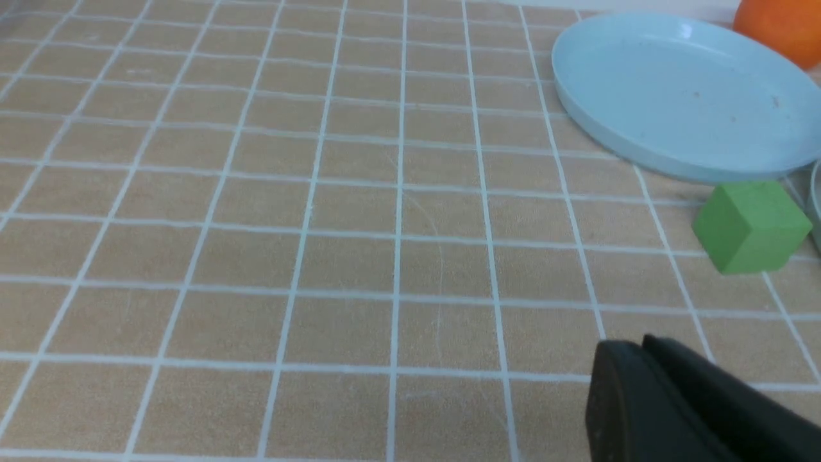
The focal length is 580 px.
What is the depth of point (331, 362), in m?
0.23
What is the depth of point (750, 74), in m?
0.42
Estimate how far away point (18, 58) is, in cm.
34.5
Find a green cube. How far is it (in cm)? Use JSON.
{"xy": [749, 225], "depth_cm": 26.7}
